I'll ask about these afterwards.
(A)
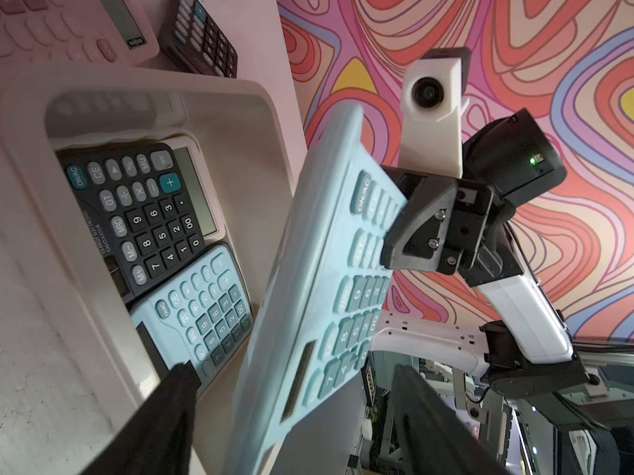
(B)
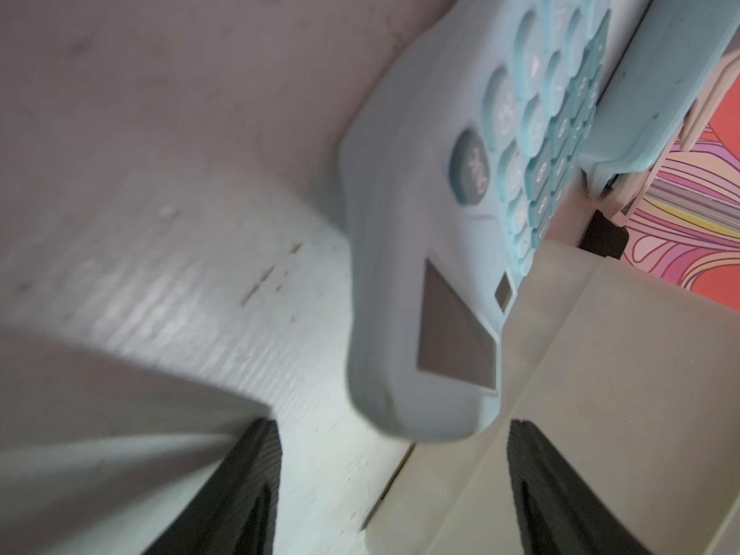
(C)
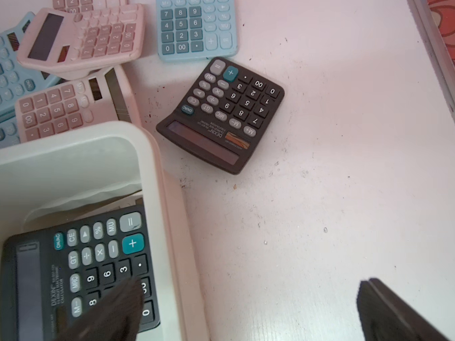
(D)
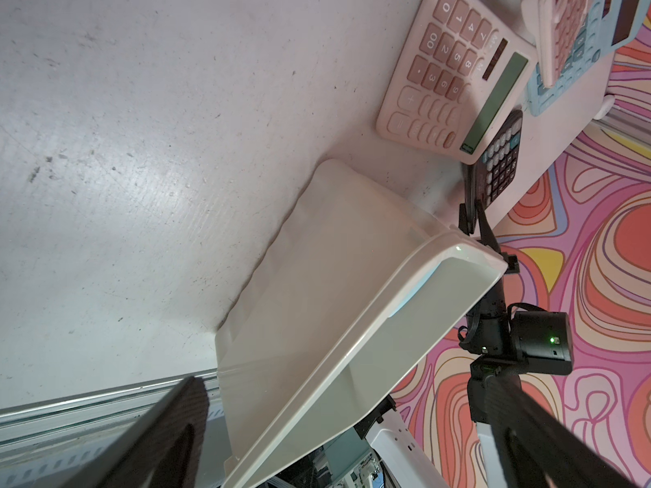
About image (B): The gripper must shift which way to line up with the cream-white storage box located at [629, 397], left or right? right
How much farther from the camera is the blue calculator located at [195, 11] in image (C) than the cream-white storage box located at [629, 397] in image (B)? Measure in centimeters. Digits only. 16.3
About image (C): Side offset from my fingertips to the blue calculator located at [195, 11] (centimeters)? 9.3 to the left
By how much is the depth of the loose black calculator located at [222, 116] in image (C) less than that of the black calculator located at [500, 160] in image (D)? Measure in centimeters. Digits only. 11.6
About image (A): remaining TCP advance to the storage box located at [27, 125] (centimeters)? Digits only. 5.2
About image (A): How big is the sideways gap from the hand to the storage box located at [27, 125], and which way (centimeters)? 11.2 to the left
